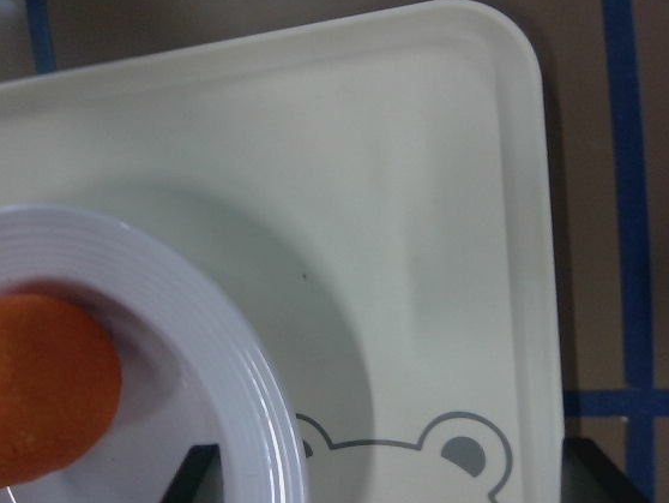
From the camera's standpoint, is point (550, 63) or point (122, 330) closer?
point (550, 63)

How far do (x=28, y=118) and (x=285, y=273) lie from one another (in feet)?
0.463

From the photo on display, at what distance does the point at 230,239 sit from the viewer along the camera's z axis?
23.2 cm

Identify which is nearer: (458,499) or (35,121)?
(458,499)

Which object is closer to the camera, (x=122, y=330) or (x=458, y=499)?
(x=458, y=499)

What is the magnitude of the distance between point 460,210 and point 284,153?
7.4 cm

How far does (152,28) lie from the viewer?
0.779 ft

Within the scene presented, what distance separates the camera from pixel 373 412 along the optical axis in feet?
0.720

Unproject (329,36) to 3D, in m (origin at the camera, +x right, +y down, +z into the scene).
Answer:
(-0.002, -0.083, 0.215)

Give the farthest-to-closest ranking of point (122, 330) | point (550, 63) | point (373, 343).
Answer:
point (122, 330)
point (373, 343)
point (550, 63)

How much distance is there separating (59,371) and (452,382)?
0.144 meters

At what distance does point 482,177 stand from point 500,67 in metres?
0.040

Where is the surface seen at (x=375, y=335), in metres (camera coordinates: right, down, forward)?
(0.016, 0.033, 0.218)

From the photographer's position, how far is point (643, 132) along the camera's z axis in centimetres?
18.9

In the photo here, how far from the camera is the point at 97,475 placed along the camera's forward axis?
0.846 ft

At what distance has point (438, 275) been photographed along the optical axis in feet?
0.688

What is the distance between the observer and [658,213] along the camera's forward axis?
0.189 meters

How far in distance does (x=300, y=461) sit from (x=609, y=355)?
0.388 ft

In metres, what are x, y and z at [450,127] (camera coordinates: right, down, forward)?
(0.043, -0.046, 0.205)

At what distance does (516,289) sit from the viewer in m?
0.201

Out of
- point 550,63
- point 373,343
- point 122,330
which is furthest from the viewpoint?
point 122,330

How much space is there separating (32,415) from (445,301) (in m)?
0.151

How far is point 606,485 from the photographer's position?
120 millimetres
